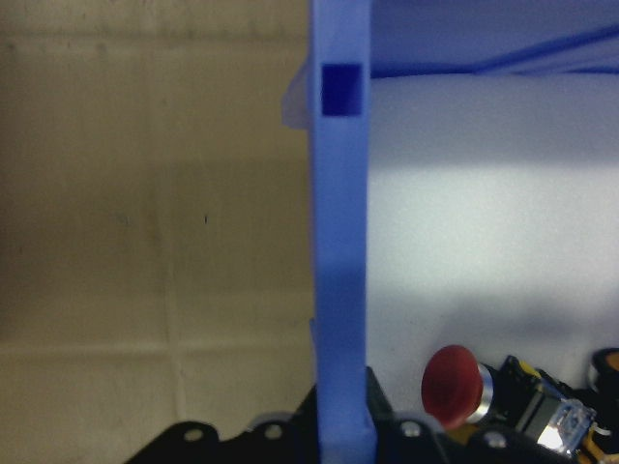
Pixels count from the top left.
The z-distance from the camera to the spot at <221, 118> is 327 mm.
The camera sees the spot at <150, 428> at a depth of 395 mm.
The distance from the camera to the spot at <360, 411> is 112 mm.
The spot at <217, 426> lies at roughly 401 mm from the camera.
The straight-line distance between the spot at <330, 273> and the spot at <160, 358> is 320 mm.
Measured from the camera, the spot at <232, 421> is 402 mm away.
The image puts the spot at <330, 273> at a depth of 103 mm.
